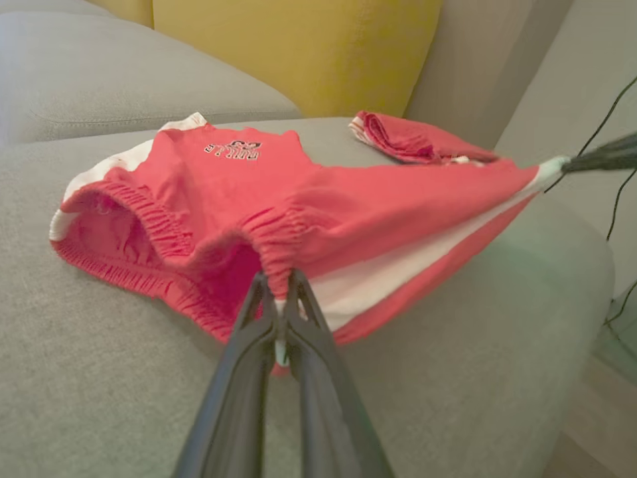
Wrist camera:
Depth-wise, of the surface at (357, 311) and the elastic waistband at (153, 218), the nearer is the surface at (357, 311).
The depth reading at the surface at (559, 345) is 10.8 inches.
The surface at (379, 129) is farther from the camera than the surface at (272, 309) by 15.1 inches.
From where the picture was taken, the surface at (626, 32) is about 33.0 inches away.
